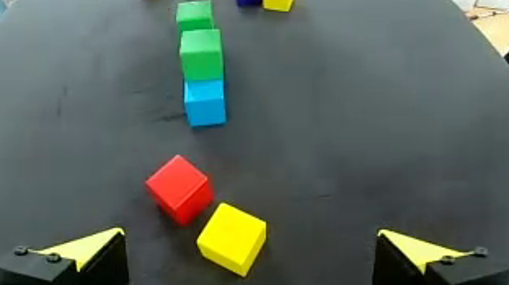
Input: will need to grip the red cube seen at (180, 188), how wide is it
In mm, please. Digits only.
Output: 35
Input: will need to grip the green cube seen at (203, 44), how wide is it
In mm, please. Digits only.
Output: 31
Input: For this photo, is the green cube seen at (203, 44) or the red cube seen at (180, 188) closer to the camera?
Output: red cube
